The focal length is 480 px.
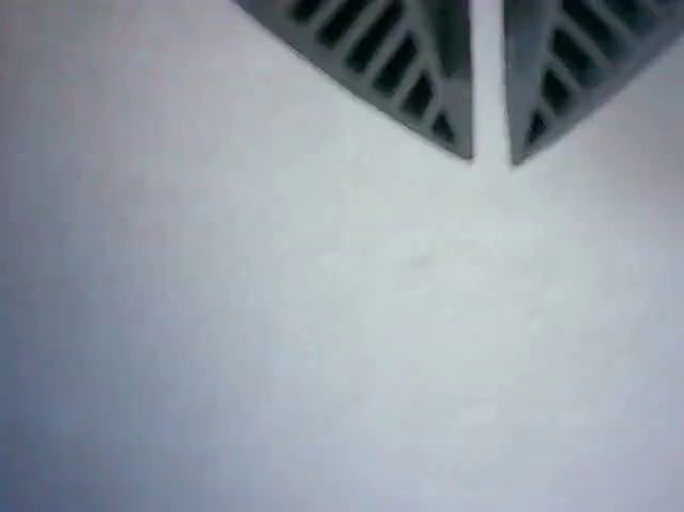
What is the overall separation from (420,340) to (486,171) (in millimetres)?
81

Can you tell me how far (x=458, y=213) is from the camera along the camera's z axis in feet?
0.65

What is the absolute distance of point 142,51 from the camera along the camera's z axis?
23.2cm

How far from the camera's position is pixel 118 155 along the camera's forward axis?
0.21 metres

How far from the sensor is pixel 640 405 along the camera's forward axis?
6.64 inches

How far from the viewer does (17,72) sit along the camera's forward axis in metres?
0.23

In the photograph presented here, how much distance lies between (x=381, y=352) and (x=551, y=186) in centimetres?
10.2

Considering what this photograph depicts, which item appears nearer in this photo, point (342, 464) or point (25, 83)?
point (342, 464)

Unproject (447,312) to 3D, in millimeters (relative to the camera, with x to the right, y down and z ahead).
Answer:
(40, 21, 182)

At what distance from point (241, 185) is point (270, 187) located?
0.040 ft

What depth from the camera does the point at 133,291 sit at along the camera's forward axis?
0.18 metres

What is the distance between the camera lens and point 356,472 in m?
0.16

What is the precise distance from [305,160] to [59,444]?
0.14 metres

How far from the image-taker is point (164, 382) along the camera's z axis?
0.17 meters

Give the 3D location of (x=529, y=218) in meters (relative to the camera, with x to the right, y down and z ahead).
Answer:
(0.077, -0.015, 0.198)

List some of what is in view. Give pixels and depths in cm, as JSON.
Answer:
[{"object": "white paper", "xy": [320, 353], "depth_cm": 17.5}]

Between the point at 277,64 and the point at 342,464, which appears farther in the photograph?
the point at 277,64
